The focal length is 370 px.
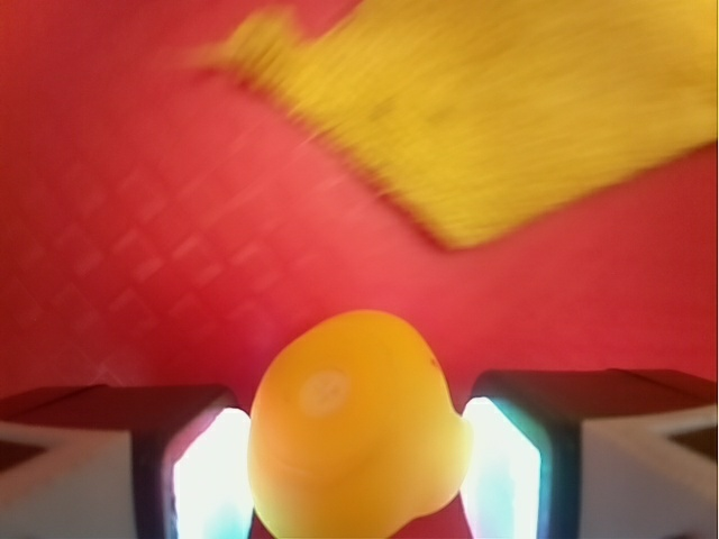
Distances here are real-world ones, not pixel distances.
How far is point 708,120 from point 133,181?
0.415 ft

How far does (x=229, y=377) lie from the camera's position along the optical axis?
7.8cm

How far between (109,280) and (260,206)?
0.034 m

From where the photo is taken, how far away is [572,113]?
0.230 ft

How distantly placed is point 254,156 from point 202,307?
1.27 inches

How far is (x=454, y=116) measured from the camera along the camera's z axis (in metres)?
0.070

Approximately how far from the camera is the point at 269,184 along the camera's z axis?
74mm

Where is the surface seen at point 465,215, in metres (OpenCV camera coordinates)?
(0.025, -0.012, 0.074)

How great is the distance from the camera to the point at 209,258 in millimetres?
75

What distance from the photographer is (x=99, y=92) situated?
0.228 ft

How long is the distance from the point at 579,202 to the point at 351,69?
0.188 ft

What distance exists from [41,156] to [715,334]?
16.7 centimetres

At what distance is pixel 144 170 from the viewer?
72mm

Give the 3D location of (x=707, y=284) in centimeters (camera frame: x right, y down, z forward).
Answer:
(9.5, 0.3, 8.6)

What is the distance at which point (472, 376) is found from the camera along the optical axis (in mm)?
83

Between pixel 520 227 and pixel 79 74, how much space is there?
0.097m

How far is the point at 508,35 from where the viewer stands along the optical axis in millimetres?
67

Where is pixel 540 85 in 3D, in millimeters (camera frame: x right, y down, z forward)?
(38, -37, 69)
